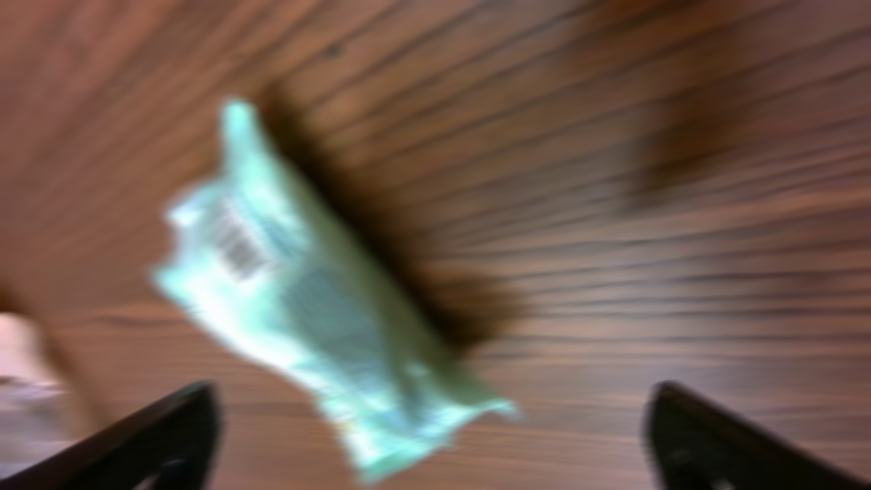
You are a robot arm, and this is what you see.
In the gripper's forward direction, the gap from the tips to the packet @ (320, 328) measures 3.2 cm.
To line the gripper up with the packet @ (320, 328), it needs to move 3.1 cm left.
